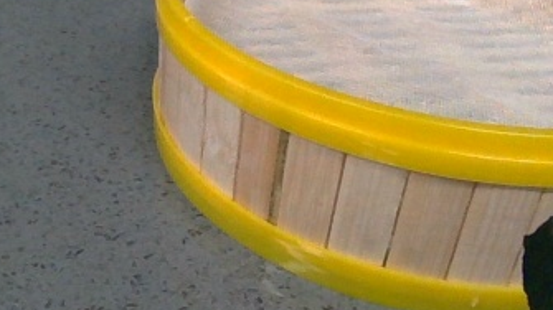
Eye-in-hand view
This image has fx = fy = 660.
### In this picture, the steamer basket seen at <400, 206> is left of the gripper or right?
The steamer basket seen at <400, 206>? right.

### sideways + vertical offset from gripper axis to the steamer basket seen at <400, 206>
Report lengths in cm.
You'd move 5.2 centimetres right and 4.5 centimetres down.

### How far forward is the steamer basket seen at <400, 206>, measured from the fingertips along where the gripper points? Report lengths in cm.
About 7.0 centimetres.

